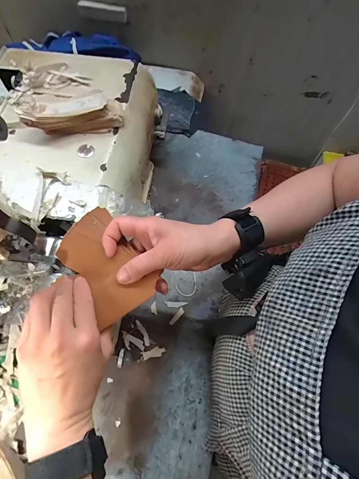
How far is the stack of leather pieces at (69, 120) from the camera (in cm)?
39.5
